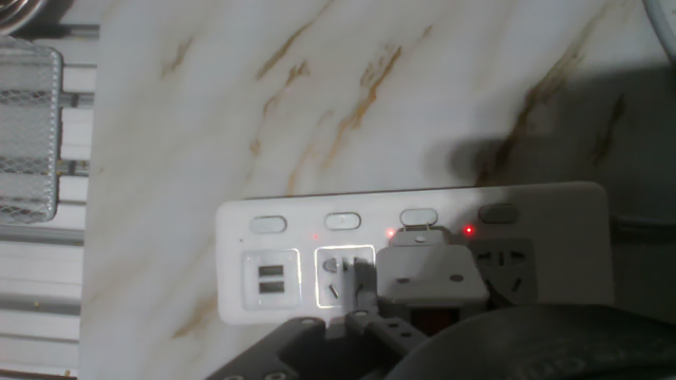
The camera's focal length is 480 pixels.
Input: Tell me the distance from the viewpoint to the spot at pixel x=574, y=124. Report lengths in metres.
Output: ~0.285 metres
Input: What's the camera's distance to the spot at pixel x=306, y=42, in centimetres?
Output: ~30.2 centimetres
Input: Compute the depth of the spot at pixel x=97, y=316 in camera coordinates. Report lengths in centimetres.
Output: ~30.8 centimetres
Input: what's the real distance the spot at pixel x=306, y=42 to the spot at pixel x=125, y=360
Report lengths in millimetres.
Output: ~232 millimetres
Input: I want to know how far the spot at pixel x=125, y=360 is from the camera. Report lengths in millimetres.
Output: ~305 millimetres
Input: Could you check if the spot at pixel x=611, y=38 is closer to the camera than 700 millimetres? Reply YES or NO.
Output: YES
